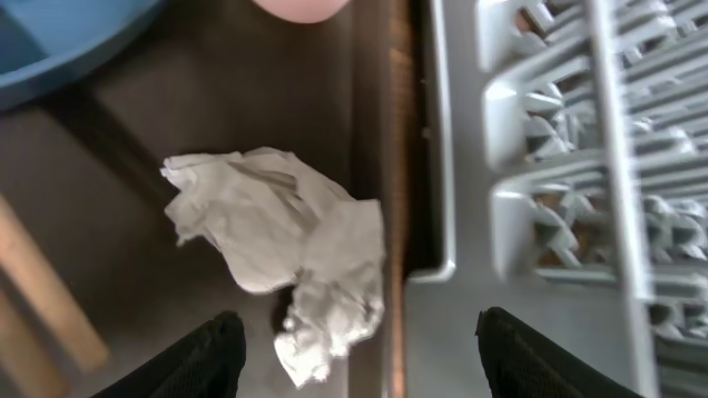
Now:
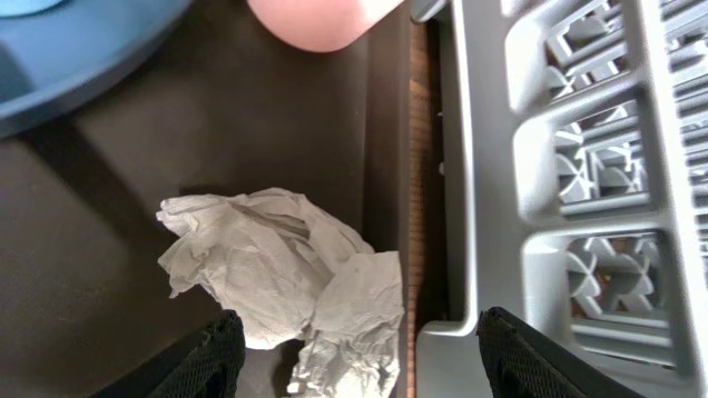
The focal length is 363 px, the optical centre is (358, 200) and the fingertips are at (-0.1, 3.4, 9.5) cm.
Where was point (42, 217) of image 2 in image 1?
[63, 172]
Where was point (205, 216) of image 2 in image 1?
[204, 172]
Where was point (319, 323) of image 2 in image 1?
[310, 266]
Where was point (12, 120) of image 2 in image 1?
[28, 85]
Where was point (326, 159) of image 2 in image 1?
[314, 123]
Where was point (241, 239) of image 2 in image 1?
[237, 194]
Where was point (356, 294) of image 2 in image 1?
[341, 238]
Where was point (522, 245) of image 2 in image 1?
[491, 190]
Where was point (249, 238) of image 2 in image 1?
[245, 193]
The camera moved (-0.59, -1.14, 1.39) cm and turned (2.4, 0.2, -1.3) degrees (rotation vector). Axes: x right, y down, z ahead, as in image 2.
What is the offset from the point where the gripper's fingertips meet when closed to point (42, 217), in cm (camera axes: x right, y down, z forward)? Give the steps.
In image 1: (63, 172)
Lens distortion: small
Without the rotation = (63, 172) rotated by (-2.4, -0.2, 1.3) degrees = (62, 181)
Parallax in y = 181 - 217 = -36 px
Pixels from centre = 181 - 200 = -19 px
Depth = (focal length * move down - pixels from centre * move ahead) / parallax = (363 * (-1.14) - (-19) * 1.39) / (-36) = (-413.82 - (-26.41)) / (-36) = -387.41 / (-36) = 10.8 cm
Right of the camera = (x - centre x) * depth / focal length = (42 - 358) * 10.8 / 363 = -9.4 cm
Down from the camera = (y - centre y) * depth / focal length = (217 - 200) * 10.8 / 363 = 0.5 cm
From the fingertips = (right, down, depth) - fingertips = (-9.4, 0.5, 10.8) - (-0.1, 3.4, 9.5) = (-9.3, -2.9, 1.3) cm
Between the fingers? no
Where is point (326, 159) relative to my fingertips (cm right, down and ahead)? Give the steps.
In image 1: (314, 123)
Lens distortion: small
Without the rotation = (314, 123) rotated by (-2.4, -0.2, 1.3) degrees = (315, 138)
Parallax in y = 138 - 159 = -21 px
Pixels from centre = 138 - 200 = -62 px
Depth = (focal length * move down - pixels from centre * move ahead) / parallax = (363 * (-1.14) - (-62) * 1.39) / (-21) = (-413.82 - (-86.18)) / (-21) = -327.64 / (-21) = 15.6 cm
Right of the camera = (x - centre x) * depth / focal length = (326 - 358) * 15.6 / 363 = -1.4 cm
Down from the camera = (y - centre y) * depth / focal length = (159 - 200) * 15.6 / 363 = -1.8 cm
From the fingertips = (right, down, depth) - fingertips = (-1.4, -1.8, 15.6) - (-0.1, 3.4, 9.5) = (-1.3, -5.2, 6.1) cm
Between the fingers? no
